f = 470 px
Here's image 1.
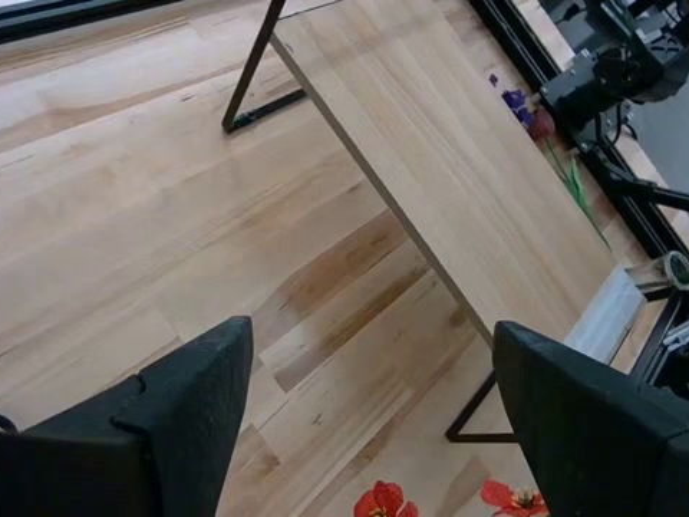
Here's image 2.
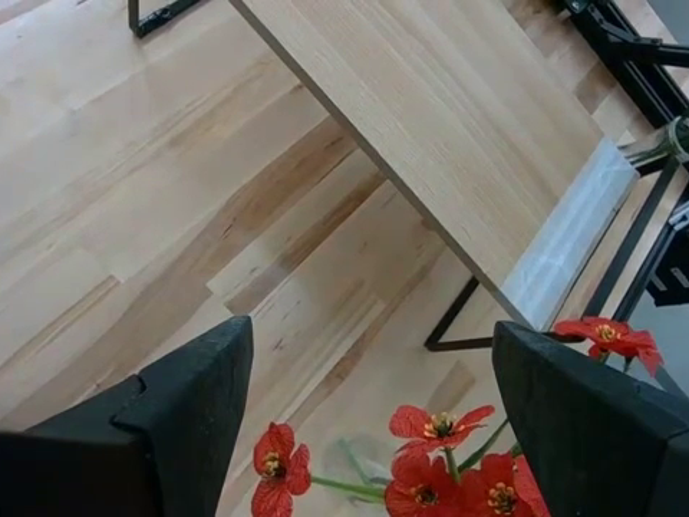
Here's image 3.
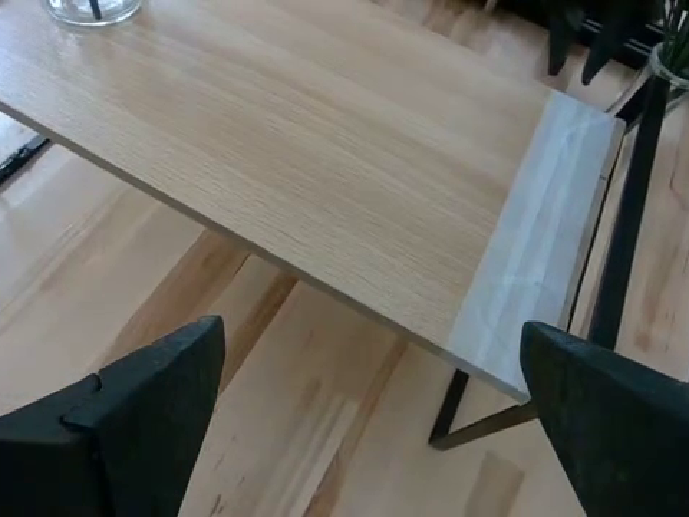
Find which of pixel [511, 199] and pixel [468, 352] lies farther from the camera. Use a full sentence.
From the camera's viewpoint, the farther of pixel [511, 199] and pixel [468, 352] is pixel [511, 199].
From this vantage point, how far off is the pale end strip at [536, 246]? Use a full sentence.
The scene depth at the pale end strip at [536, 246] is 23.6 centimeters.
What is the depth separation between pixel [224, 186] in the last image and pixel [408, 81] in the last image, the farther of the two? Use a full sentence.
Seen from the camera, pixel [408, 81] in the last image lies further off than pixel [224, 186] in the last image by about 5.1 centimeters.
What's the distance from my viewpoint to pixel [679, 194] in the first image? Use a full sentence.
Seen from the camera, pixel [679, 194] in the first image lies at a depth of 69.7 centimeters.
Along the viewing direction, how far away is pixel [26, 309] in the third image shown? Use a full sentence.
From where the picture was taken, pixel [26, 309] in the third image shown is about 32.4 centimeters away.
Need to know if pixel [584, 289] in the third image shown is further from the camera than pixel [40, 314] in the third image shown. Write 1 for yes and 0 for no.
0
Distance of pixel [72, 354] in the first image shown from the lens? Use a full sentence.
The camera sees pixel [72, 354] in the first image shown at a depth of 35.7 centimeters.
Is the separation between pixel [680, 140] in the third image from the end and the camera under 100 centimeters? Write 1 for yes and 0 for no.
0
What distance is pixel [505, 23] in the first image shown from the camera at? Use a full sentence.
From the lens, pixel [505, 23] in the first image shown is about 76.0 centimeters away.
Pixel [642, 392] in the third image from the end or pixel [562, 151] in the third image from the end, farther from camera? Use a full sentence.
In terms of distance to the camera, between pixel [642, 392] in the third image from the end and pixel [562, 151] in the third image from the end the larger belongs to pixel [562, 151] in the third image from the end.
